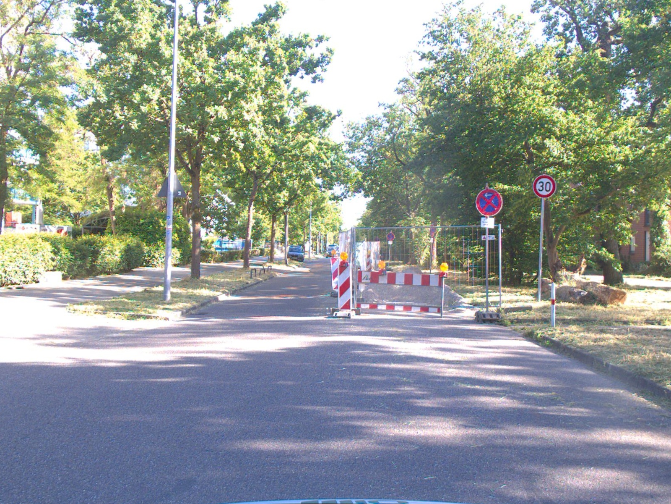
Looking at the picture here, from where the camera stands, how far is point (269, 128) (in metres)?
24.7

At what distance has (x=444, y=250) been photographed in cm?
4928

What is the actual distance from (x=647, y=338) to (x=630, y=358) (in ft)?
8.00

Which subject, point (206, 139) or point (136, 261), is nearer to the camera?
point (206, 139)

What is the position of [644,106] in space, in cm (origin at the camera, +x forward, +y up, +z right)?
(2688, 546, 1215)

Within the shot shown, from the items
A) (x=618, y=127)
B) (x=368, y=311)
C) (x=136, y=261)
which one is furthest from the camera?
(x=136, y=261)

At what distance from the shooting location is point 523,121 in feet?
72.4

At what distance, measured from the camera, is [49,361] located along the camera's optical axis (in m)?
9.43

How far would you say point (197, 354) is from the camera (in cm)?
999

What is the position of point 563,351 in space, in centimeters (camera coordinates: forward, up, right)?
(1079, -150, 359)

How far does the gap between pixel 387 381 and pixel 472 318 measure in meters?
8.48

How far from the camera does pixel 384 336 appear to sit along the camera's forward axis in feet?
39.9

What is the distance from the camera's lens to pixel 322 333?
40.6ft

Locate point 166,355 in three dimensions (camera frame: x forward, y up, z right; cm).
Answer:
(993, -146, -249)

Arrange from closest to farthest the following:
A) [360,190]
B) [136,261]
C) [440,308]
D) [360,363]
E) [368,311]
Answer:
[360,363] < [368,311] < [440,308] < [136,261] < [360,190]

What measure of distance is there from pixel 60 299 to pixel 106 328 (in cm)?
519

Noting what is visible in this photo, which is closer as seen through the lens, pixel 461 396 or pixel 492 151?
pixel 461 396

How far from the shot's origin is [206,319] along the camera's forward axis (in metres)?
15.5

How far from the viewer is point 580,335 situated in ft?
37.3

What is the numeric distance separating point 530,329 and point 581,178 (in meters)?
13.4

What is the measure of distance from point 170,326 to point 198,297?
5.70 meters

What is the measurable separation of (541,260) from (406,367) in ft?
63.4

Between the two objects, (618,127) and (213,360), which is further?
(618,127)
